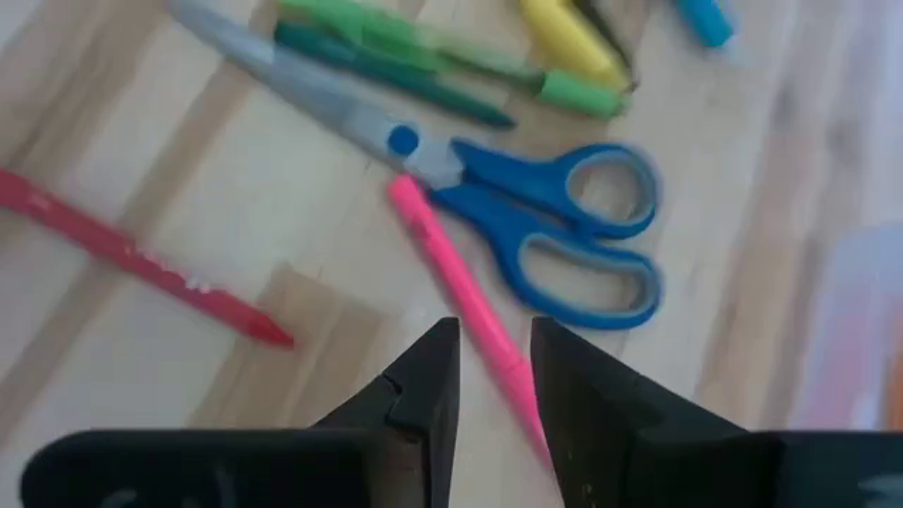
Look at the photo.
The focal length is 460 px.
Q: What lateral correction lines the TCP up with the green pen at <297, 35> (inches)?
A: 2.4in left
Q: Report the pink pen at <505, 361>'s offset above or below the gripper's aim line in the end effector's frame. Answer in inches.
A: 1.4in down
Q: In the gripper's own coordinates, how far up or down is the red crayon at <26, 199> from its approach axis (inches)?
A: 1.1in up
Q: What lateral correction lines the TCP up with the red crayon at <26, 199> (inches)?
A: 4.7in left
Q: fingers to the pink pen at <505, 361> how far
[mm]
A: 53mm
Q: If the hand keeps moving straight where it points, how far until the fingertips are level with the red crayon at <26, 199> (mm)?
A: 17mm
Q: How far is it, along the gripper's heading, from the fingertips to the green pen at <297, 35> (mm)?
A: 64mm
